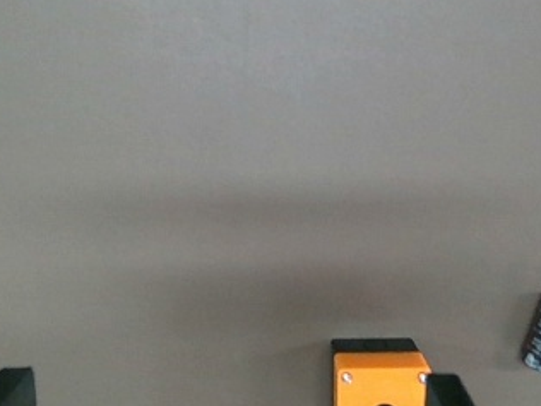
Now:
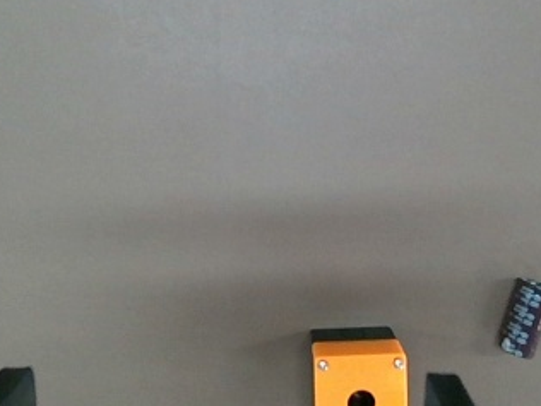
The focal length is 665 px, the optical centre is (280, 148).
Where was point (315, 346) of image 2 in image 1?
[338, 357]
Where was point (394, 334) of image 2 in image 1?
[417, 347]
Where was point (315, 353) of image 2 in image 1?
[338, 365]
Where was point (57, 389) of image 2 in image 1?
[71, 393]
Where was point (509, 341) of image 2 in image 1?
[533, 357]
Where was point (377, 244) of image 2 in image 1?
[402, 254]
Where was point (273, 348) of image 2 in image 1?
[292, 357]
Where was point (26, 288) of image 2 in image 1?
[43, 289]
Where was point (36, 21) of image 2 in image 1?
[61, 17]
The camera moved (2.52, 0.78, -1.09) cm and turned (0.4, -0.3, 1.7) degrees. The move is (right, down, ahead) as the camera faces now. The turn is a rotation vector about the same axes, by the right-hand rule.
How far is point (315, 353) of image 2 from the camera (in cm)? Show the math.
Same point in image 1: (338, 365)
Lens distortion: small
Corrected for the turn = (338, 365) rotated by (-0.4, 0.3, -1.7) degrees = (348, 368)
Shift in x = 348 - 315 = 33 px
Pixels from centre = 348 - 280 = 68 px
Depth = (focal length × move right - pixels from centre × move ahead) / shift = (665 × 2.52 - 68 × (-1.09)) / 33 = (1675.8 - (-74.12)) / 33 = 1749.92 / 33 = 53.0 cm
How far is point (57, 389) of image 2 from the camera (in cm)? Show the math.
Same point in image 1: (71, 393)
Lens distortion: small
Corrected for the turn = (71, 393) rotated by (-0.4, 0.3, -1.7) degrees = (82, 404)
Shift in x = 82 - 57 = 25 px
Pixels from centre = 82 - 280 = -198 px
Depth = (focal length × move right - pixels from centre × move ahead) / shift = (665 × 2.52 - (-198) × (-1.09)) / 25 = (1675.8 - 215.82) / 25 = 1459.98 / 25 = 58.4 cm
